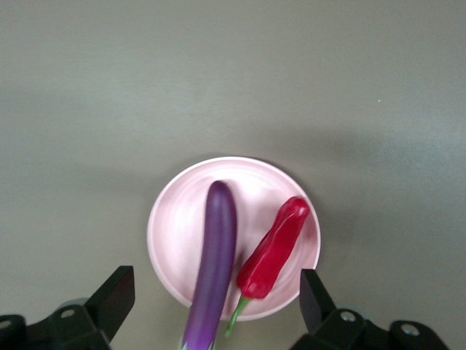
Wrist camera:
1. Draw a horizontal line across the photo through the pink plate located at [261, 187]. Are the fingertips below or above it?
below
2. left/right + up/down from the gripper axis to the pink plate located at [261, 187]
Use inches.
right by 1.6, up by 1.4
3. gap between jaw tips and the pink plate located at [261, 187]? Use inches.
6.9
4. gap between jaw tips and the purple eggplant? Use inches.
5.5
